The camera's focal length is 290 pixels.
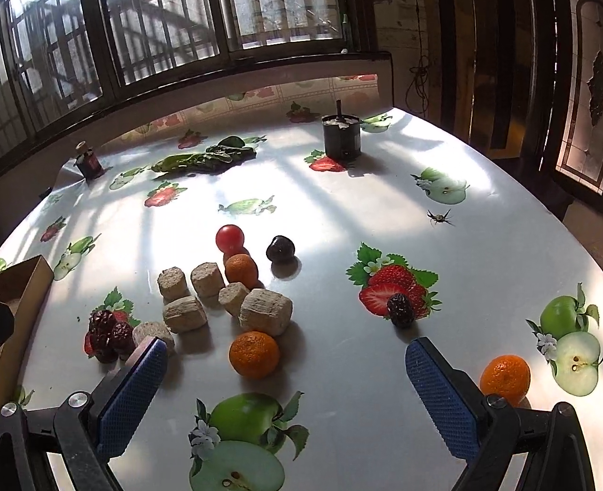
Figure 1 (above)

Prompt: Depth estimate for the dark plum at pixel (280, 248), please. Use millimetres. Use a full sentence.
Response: The camera is separated from the dark plum at pixel (280, 248) by 248 millimetres.

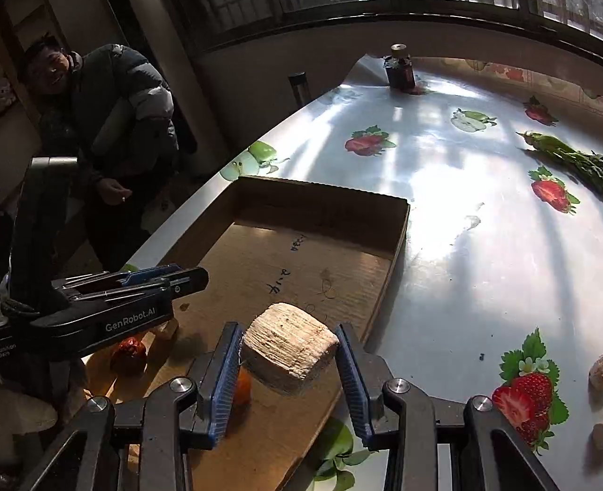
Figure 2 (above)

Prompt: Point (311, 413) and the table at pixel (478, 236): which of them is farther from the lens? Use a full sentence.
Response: Seen from the camera, of point (311, 413) and the table at pixel (478, 236) the further one is the table at pixel (478, 236).

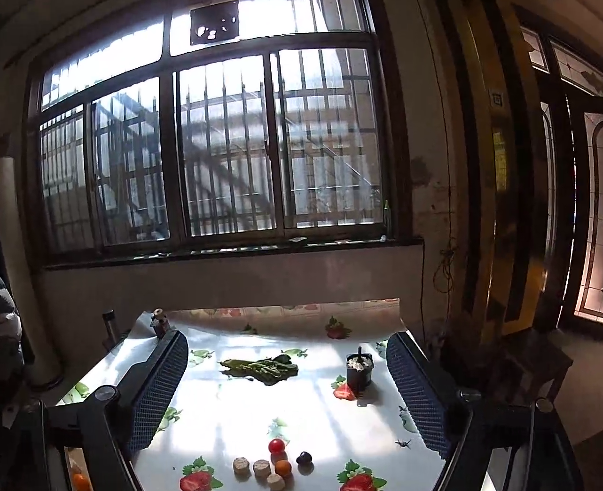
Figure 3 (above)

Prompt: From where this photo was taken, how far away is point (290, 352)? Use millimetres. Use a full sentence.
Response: Point (290, 352) has a depth from the camera of 711 millimetres.

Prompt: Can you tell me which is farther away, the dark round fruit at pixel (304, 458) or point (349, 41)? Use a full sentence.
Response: Of the dark round fruit at pixel (304, 458) and point (349, 41), the camera is farther from point (349, 41).

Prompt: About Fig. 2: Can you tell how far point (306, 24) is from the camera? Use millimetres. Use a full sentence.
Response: The camera depth at point (306, 24) is 1057 millimetres.

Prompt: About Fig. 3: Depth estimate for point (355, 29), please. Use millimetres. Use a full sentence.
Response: The camera is separated from point (355, 29) by 1299 millimetres.

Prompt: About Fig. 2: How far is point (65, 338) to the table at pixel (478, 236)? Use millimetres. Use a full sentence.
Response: The straight-line distance between point (65, 338) and the table at pixel (478, 236) is 306 millimetres.

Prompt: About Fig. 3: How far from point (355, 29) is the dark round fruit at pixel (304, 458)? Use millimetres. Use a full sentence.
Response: The segment joining the dark round fruit at pixel (304, 458) and point (355, 29) has a length of 1856 millimetres.

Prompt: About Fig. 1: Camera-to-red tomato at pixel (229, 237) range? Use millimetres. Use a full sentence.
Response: The depth of the red tomato at pixel (229, 237) is 261 millimetres.

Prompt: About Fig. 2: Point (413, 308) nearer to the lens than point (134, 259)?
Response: Yes.

